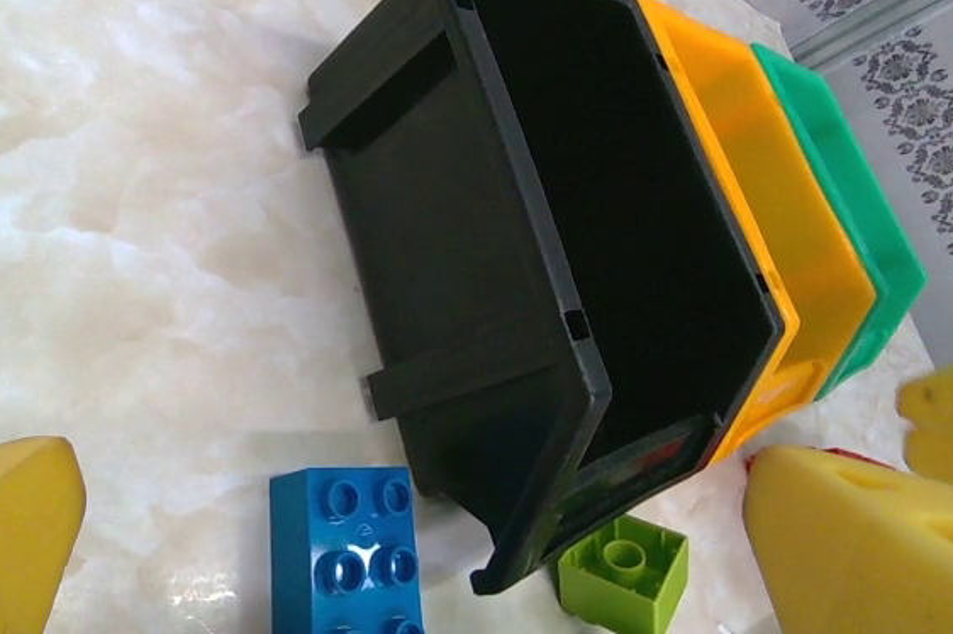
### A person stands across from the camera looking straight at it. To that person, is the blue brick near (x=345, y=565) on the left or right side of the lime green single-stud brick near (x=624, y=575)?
Right.

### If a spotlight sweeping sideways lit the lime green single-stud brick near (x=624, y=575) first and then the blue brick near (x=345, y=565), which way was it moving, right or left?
Left.

